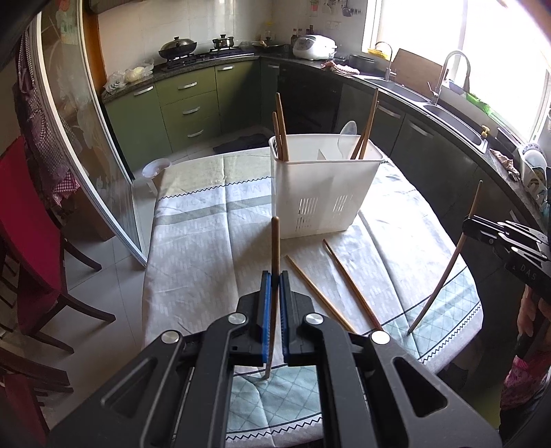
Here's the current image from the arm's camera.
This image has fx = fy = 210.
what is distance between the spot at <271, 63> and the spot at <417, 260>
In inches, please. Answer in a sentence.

Taking depth into account, the spot at <271, 63> and the spot at <417, 260> are 65.6 inches apart.

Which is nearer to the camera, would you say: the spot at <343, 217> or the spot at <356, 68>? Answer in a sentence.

Between the spot at <343, 217> and the spot at <356, 68>, the lens is nearest to the spot at <343, 217>.

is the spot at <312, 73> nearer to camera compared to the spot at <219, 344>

No

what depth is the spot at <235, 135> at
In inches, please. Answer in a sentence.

The range from the camera to the spot at <235, 135> is 73.9 inches.

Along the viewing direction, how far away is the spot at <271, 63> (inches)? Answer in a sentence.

Judging by eye, the spot at <271, 63> is 51.1 inches from the camera.

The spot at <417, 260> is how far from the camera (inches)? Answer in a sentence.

Relative to the camera, the spot at <417, 260> sits at a depth of 13.1 inches.

